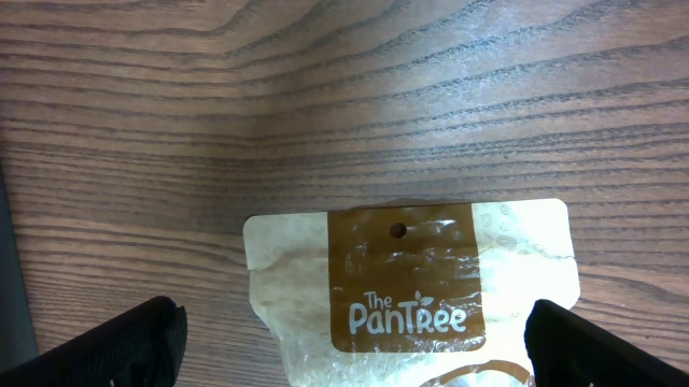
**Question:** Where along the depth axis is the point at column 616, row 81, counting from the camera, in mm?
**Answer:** approx. 147 mm

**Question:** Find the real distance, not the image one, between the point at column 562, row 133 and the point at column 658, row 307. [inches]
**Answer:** approx. 4 in

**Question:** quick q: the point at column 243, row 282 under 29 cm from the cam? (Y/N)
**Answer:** Y

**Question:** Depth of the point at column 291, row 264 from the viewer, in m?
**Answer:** approx. 0.18 m

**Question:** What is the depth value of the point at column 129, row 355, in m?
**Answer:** approx. 0.08 m

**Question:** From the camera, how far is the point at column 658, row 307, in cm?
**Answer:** approx. 17 cm

